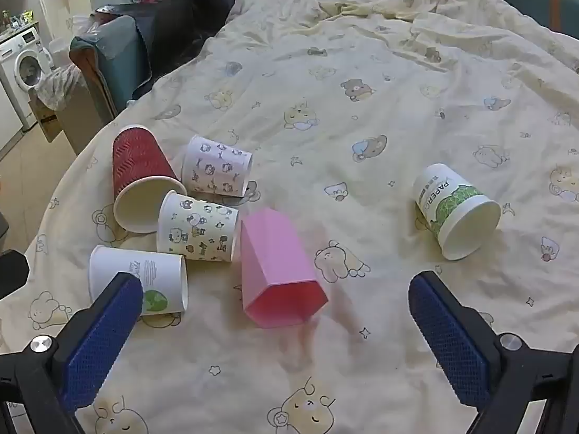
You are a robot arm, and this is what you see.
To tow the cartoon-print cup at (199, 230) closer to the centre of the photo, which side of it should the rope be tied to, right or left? Right.
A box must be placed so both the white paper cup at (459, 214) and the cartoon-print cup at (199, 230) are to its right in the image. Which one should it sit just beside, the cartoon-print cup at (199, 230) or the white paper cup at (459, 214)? The cartoon-print cup.
